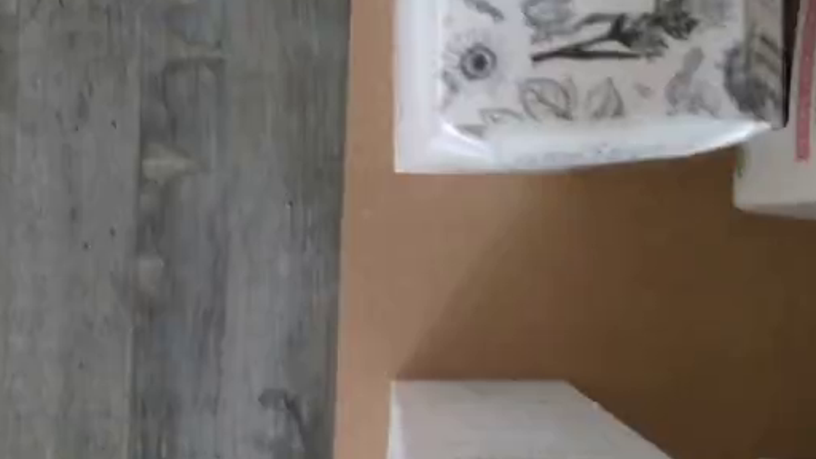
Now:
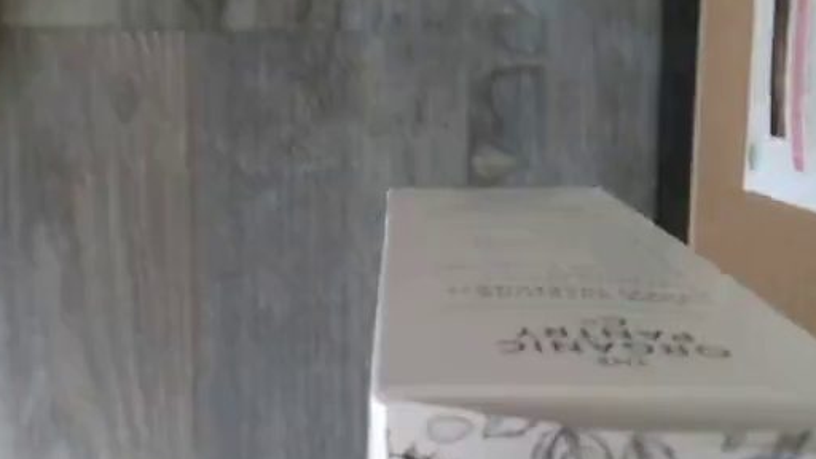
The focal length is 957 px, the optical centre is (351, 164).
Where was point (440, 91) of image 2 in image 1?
[107, 84]
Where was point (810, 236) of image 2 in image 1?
[472, 222]
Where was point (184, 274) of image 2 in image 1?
out of view
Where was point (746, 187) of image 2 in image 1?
[398, 164]
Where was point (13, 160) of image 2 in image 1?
out of view
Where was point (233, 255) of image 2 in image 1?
out of view
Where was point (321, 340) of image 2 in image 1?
out of view
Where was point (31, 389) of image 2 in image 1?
out of view
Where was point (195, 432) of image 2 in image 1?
out of view
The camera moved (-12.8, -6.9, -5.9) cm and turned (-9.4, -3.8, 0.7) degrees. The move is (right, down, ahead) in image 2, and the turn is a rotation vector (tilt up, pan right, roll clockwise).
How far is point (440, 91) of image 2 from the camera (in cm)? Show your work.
Match in image 1: (107, 84)
Lens distortion: small
Without the rotation = (107, 84) rotated by (9.4, 3.8, -0.7) degrees = (166, -73)
Parallax in x = 166 - 440 = -274 px
Pixels from centre = 166 - 351 = -185 px
Depth = (focal length * move right - pixels from centre * move ahead) / parallax = (957 * (-12.8) - (-185) * (-5.9)) / (-274) = (-12249.6 - 1091.5) / (-274) = -13341.1 / (-274) = 48.7 cm
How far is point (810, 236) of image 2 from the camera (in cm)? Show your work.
Match in image 1: (472, 222)
Lens distortion: small
Without the rotation = (472, 222) rotated by (9.4, 3.8, -0.7) degrees = (538, 62)
Parallax in x = 538 - 810 = -272 px
Pixels from centre = 538 - 351 = 187 px
Depth = (focal length * move right - pixels from centre * move ahead) / parallax = (957 * (-12.8) - 187 * (-5.9)) / (-272) = (-12249.6 - (-1103.3)) / (-272) = -11146.3 / (-272) = 41.0 cm
